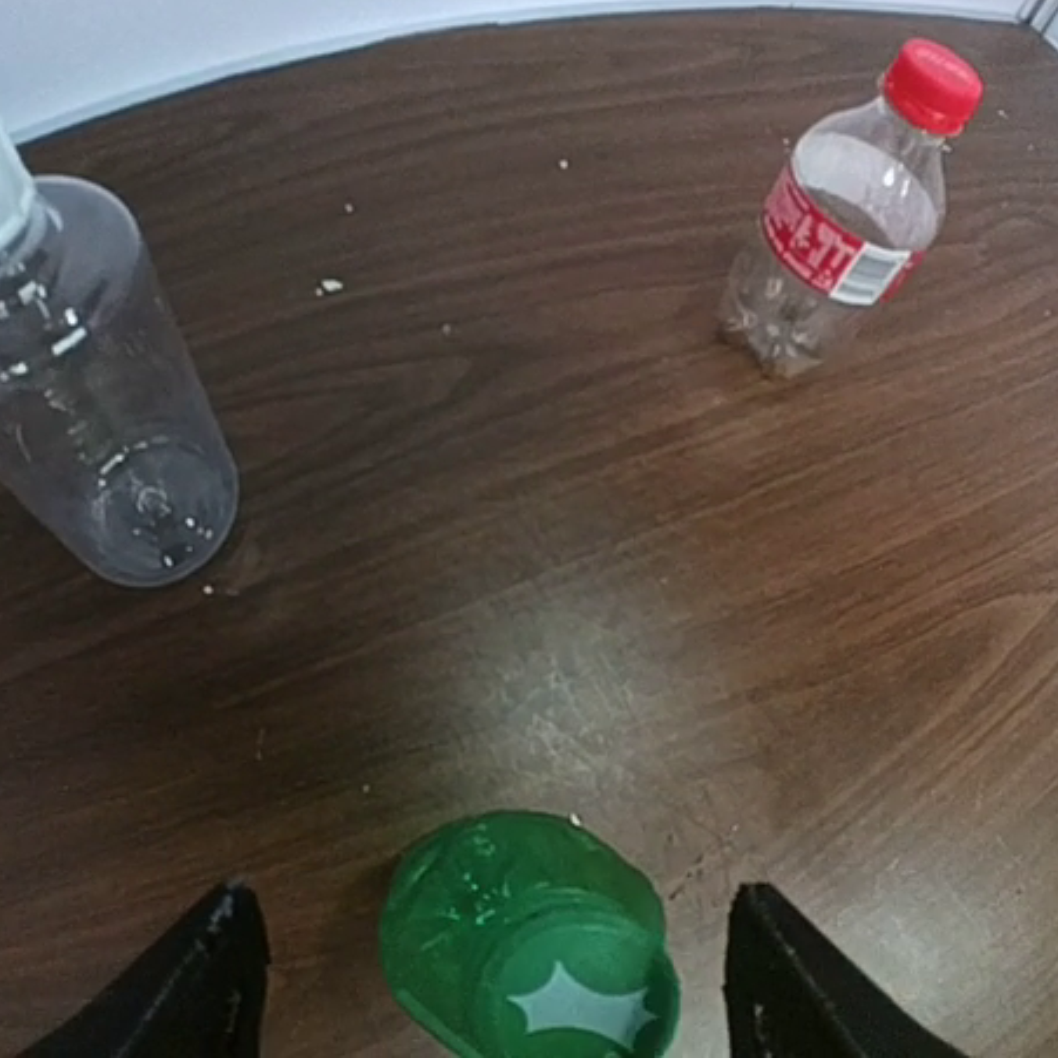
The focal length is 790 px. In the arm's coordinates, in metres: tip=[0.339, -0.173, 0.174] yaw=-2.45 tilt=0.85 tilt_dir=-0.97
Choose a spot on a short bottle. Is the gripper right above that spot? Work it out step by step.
Short bottle: pixel (36, 341)
Going straight down, the gripper lands at: (446, 881)
Error right in the picture ≈ -0.096 m
Error up in the picture ≈ 0.105 m
Picture right, in the arm's axes = (cos(yaw), sin(yaw)) = (cos(-2.45), sin(-2.45)) = (-0.770, -0.638)
Picture up, in the arm's axes = (-sin(yaw), cos(yaw)) = (0.638, -0.770)
Move = error right · picture right + error up · picture up = -0.096 · (-0.770, -0.638) + 0.105 · (0.638, -0.770) = (0.141, -0.020) m
Goal = tip + move = (0.339, -0.173) + (0.141, -0.020) = (0.480, -0.193) m
Length of the move = √(0.141² + (-0.020)²) = 0.142 m
Lined up (within 0.02 m)? 0.142 ≥ 0.02, so no
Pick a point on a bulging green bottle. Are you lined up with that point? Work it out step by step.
Bulging green bottle: pixel (578, 951)
Going straight down, the gripper lands at: (446, 881)
Error right in the picture ≈ 0.015 m
Error up in the picture ≈ -0.006 m
Picture right, in the arm's axes = (cos(yaw), sin(yaw)) = (cos(-2.45), sin(-2.45)) = (-0.770, -0.638)
Picture up, in the arm's axes = (-sin(yaw), cos(yaw)) = (0.638, -0.770)
Move = error right · picture right + error up · picture up = 0.015 · (-0.770, -0.638) + (-0.006) · (0.638, -0.770) = (-0.015, -0.005) m
Goal = tip + move = (0.339, -0.173) + (-0.015, -0.005) = (0.324, -0.178) m
Length of the move = √((-0.015)² + (-0.005)²) = 0.016 m
Lined up (within 0.02 m)? 0.016 < 0.02, so yes
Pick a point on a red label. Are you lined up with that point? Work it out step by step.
Red label: pixel (829, 259)
Going straight down, the gripper lands at: (446, 881)
Error right in the picture ≈ 0.128 m
Error up in the picture ≈ 0.199 m
Picture right, in the arm's axes = (cos(yaw), sin(yaw)) = (cos(-2.45), sin(-2.45)) = (-0.770, -0.638)
Picture up, in the arm's axes = (-sin(yaw), cos(yaw)) = (0.638, -0.770)
Move = error right · picture right + error up · picture up = 0.128 · (-0.770, -0.638) + 0.199 · (0.638, -0.770) = (0.028, -0.235) m
Goal = tip + move = (0.339, -0.173) + (0.028, -0.235) = (0.367, -0.408) m
Length of the move = √(0.028² + (-0.235)²) = 0.237 m
Lined up (within 0.02 m)? 0.237 ≥ 0.02, so no
